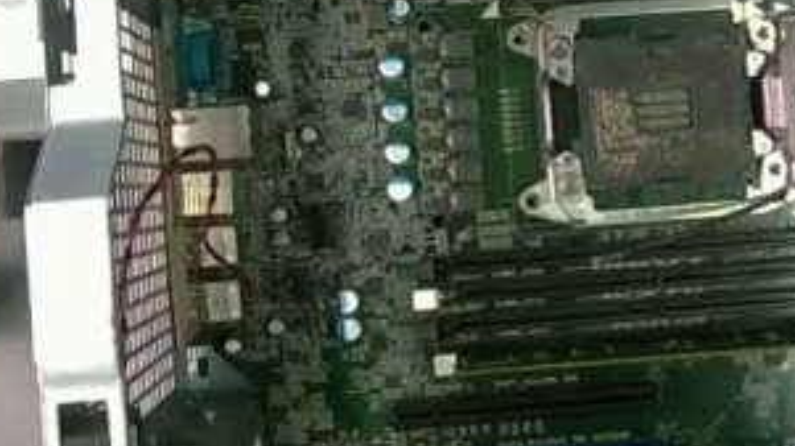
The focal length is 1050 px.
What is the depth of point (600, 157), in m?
0.36
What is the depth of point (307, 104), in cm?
35.7
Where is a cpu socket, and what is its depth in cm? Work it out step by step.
Pixel: (672, 96)
Edges: (654, 2), (670, 221)
Size in pixels = √((670 - 654)² + (221 - 2)²) = 220 px
Physical size ≈ 7.5 cm
Depth = focal length × physical size / size in pixels = 1050 × 7.5 / 220 = 35.8 cm
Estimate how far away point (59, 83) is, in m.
0.22
